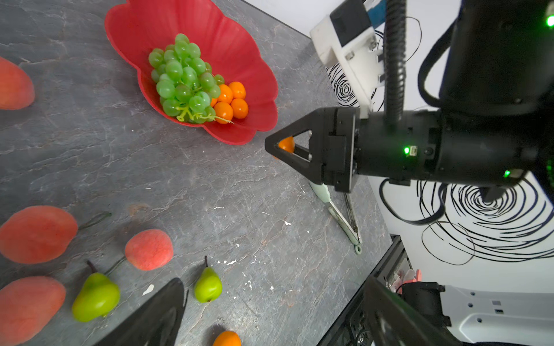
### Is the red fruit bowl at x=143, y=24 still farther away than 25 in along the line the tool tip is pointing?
No

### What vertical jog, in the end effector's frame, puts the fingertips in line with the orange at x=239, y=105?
Go 1.6 in up.

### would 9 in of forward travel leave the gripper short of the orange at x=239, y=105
Yes

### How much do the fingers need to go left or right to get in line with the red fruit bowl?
About 6.9 in left.

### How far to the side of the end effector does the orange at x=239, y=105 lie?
For the orange at x=239, y=105: 2.2 in left.

